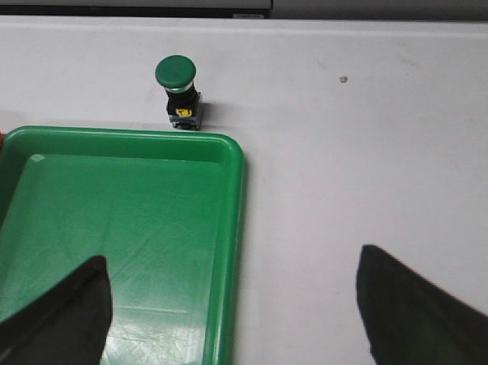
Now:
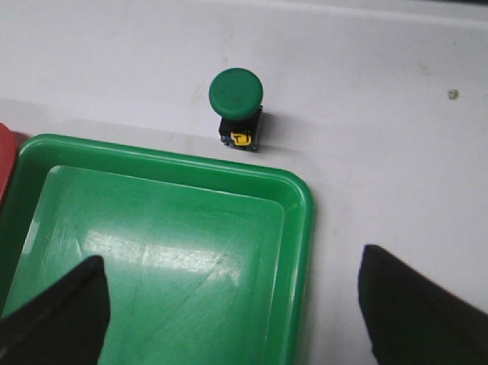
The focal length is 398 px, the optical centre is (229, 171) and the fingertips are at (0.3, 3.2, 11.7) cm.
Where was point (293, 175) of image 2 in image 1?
[226, 137]
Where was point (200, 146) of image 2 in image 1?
[154, 127]
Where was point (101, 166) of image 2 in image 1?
[72, 149]
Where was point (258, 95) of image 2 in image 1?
[192, 70]
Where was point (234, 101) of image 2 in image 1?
[174, 75]
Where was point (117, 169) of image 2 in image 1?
[85, 151]
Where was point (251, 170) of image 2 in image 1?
[194, 136]
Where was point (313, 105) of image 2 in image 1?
[241, 94]
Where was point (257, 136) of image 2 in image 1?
[199, 117]
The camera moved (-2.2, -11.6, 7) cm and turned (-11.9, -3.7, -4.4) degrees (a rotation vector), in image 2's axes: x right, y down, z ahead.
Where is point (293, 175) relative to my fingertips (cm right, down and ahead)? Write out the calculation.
Same point in image 1: (226, 137)
Lens distortion: small
Without the rotation = (226, 137) rotated by (11.9, 3.7, 4.4) degrees = (258, 52)
Disparity in y = 52 − 175 = -123 px
Pixels from centre = 52 − 171 = -119 px
Depth = (focal length × move down − pixels from centre × move ahead) / disparity = (398 × (-11.6) − (-119) × 7) / (-123) = (-4616.8 − (-833)) / (-123) = -3783.8 / (-123) = 30.8 cm
Right of the camera = (x − centre x) × depth / focal length = (293 − 229) × 30.8 / 398 = 5.0 cm
Down from the camera = (y − centre y) × depth / focal length = (175 − 171) × 30.8 / 398 = 0.3 cm
Offset = (right, down, depth) − fingertips = (5.0, 0.3, 30.8) − (0.3, 3.2, 11.7) = (4.7, -2.9, 19.1) cm
Would closing now pinch that exact spot? no
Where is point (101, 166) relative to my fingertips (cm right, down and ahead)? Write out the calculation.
Same point in image 1: (72, 149)
Lens distortion: small
Without the rotation = (72, 149) rotated by (11.9, 3.7, 4.4) degrees = (101, 54)
Disparity in y = 54 − 166 = -112 px
Pixels from centre = 54 − 171 = -117 px
Depth = (focal length × move down − pixels from centre × move ahead) / disparity = (398 × (-11.6) − (-117) × 7) / (-112) = (-4616.8 − (-819)) / (-112) = -3797.8 / (-112) = 33.9 cm
Right of the camera = (x − centre x) × depth / focal length = (101 − 229) × 33.9 / 398 = -10.9 cm
Down from the camera = (y − centre y) × depth / focal length = (166 − 171) × 33.9 / 398 = -0.4 cm
Offset = (right, down, depth) − fingertips = (-10.9, -0.4, 33.9) − (0.3, 3.2, 11.7) = (-11.2, -3.6, 22.2) cm
Would closing now pinch that exact spot? no
